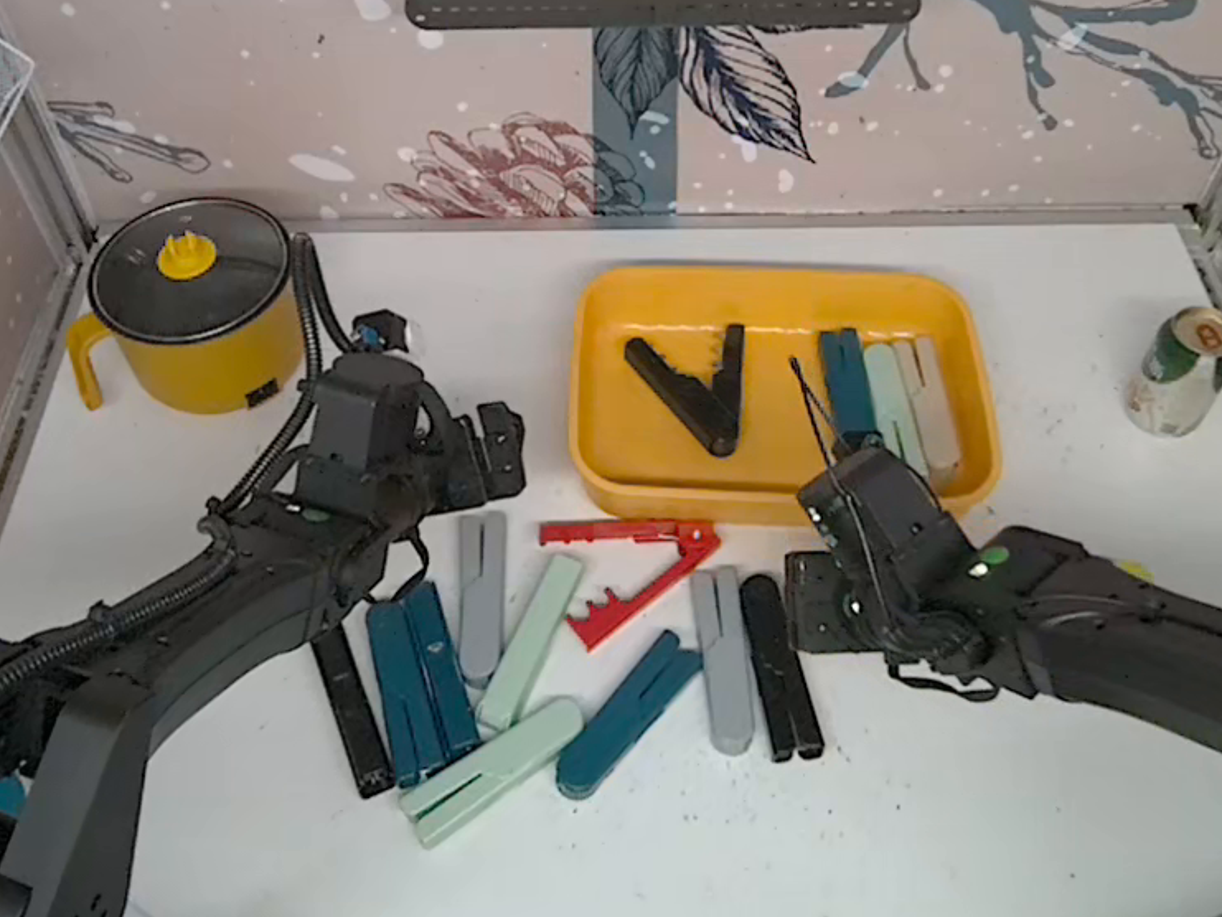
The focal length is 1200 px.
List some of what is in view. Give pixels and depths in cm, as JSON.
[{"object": "black left pruning pliers", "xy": [370, 769], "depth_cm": 85.8}, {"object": "dark teal angled pruning pliers", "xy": [662, 677], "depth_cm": 90.2}, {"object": "red open pruning pliers", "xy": [602, 620], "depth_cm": 94.2}, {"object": "yellow electric cooking pot", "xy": [195, 296], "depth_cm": 101.5}, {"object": "green white small bottle", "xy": [1191, 355], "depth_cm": 98.7}]
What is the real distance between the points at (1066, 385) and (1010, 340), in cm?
6.4
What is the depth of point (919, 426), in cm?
103.7
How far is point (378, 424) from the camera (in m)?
0.713
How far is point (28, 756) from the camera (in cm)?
49.6
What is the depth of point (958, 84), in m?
1.164
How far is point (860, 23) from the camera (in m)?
1.110
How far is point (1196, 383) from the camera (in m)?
0.998
